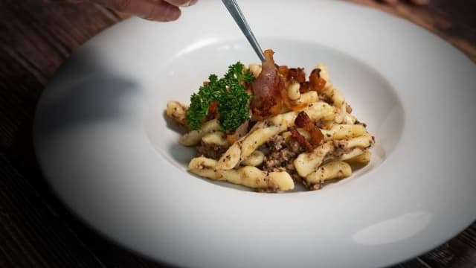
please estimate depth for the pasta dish Around 0.585 meters
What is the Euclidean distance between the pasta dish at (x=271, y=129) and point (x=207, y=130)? Around 0.043 meters
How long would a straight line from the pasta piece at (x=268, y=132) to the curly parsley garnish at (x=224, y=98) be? Around 0.034 meters
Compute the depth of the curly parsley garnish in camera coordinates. Around 0.590 meters
